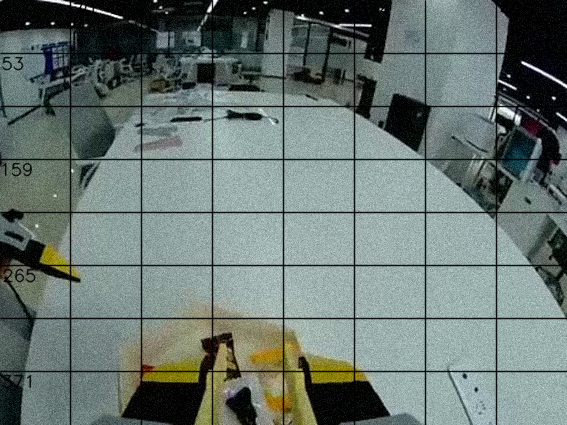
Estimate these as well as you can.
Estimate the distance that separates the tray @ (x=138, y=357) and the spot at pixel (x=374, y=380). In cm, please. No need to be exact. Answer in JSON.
{"result_cm": 28}

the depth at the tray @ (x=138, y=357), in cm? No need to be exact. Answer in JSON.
{"result_cm": 22}

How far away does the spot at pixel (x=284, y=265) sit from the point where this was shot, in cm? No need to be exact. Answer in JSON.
{"result_cm": 40}

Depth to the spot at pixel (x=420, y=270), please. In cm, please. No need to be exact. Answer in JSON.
{"result_cm": 44}

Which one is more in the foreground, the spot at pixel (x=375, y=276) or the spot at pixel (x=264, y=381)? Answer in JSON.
{"result": "spot at pixel (x=264, y=381)"}

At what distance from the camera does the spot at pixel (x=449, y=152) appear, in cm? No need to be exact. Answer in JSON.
{"result_cm": 244}

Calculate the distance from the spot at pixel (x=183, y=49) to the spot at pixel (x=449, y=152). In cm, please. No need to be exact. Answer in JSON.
{"result_cm": 594}

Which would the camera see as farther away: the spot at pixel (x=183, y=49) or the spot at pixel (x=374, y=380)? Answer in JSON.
{"result": "spot at pixel (x=183, y=49)"}

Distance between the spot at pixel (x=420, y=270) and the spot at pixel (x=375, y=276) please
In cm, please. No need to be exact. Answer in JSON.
{"result_cm": 11}

